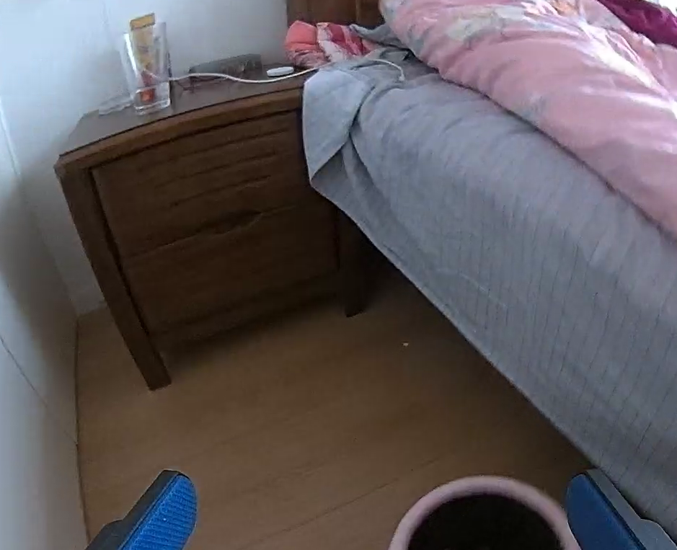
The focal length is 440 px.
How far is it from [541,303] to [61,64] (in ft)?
3.314

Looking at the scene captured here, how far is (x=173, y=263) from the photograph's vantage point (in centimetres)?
71.3

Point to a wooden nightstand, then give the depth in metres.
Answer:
[202,232], 0.710 metres

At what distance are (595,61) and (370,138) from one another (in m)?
0.328

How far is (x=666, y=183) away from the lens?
0.874 feet

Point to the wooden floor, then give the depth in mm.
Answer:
(303,406), 761 mm

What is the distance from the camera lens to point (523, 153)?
42.4 centimetres

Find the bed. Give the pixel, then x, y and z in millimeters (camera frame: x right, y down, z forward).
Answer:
[555, 244], at (198, -33, 374)

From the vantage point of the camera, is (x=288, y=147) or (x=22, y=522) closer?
(x=22, y=522)

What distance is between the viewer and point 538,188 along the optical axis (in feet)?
1.292

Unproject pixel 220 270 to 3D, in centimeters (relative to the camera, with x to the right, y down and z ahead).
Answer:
(-20.8, -1.1, 76.3)

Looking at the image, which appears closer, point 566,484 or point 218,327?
point 566,484

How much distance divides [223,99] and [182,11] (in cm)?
40.1

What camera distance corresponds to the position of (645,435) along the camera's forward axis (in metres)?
0.312

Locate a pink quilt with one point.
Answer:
(665, 132)

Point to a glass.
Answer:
[147, 65]

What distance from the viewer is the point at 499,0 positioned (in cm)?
67.6

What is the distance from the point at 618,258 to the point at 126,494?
0.769 m

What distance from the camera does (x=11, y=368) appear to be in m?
0.552

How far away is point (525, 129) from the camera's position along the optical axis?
0.455 m

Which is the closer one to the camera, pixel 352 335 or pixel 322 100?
pixel 322 100

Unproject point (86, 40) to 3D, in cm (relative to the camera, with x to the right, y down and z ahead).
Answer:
(-54.7, -52.8, 75.2)
